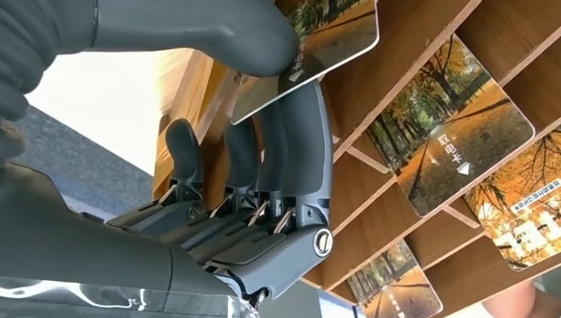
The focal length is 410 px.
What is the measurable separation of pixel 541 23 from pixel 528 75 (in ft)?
0.092

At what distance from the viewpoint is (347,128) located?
15.7 cm

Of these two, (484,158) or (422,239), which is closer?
(484,158)

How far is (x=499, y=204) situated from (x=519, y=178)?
1.5 cm

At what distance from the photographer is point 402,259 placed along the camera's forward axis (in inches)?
8.48

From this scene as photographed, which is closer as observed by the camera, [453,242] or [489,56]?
[489,56]

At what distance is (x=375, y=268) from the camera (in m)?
0.233

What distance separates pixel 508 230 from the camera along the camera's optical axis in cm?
16.3

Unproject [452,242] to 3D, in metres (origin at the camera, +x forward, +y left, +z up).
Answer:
(0.189, -0.082, -0.040)

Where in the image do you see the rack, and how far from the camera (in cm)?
(549, 25), 11.3 cm

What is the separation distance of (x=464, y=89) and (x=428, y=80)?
1.5 centimetres

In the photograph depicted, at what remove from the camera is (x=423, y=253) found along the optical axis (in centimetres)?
20.6

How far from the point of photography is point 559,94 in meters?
0.129

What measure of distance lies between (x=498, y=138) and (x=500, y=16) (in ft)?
0.129

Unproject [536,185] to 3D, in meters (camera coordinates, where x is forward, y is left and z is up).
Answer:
(0.152, -0.100, -0.010)

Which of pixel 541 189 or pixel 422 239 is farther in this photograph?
pixel 422 239

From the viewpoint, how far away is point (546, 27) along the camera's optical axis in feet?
0.372

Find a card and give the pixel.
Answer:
(328,11)

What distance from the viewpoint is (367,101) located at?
14.8 centimetres
